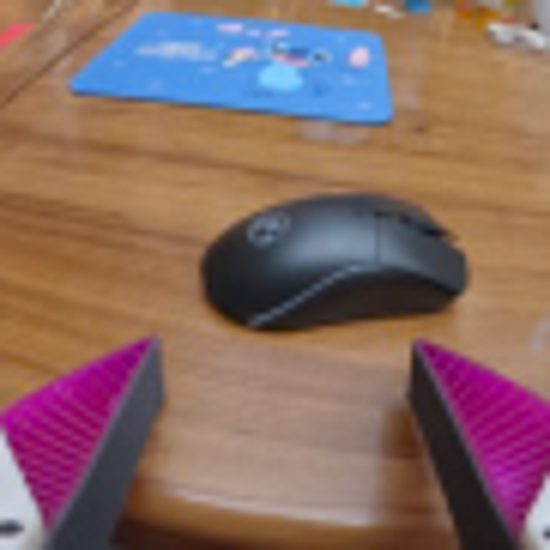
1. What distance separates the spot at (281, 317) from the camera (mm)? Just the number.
222
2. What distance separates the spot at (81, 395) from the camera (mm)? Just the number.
131
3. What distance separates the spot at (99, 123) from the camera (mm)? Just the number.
343
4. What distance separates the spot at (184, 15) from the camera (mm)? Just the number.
517
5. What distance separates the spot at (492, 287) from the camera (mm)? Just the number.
253
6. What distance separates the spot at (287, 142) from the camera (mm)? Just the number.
341
